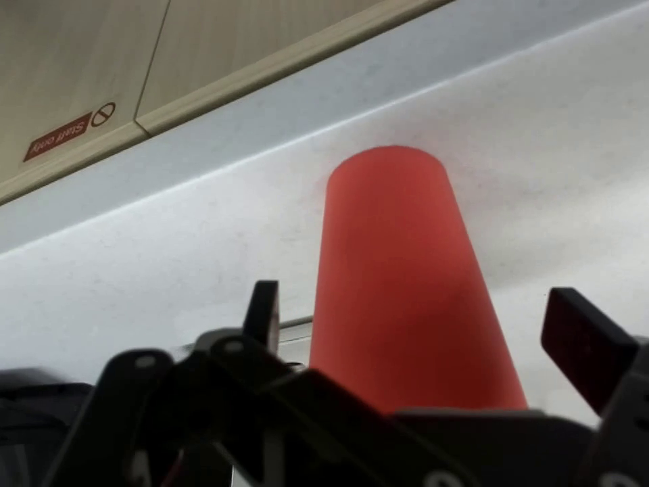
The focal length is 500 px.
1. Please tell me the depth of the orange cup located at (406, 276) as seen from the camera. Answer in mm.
163 millimeters
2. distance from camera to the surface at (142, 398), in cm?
9.5 centimeters
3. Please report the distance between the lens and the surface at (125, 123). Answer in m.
0.330 meters
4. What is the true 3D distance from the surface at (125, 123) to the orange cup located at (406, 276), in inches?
9.8 inches
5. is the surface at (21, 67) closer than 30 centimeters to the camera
Nope
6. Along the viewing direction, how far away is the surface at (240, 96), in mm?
280 millimeters
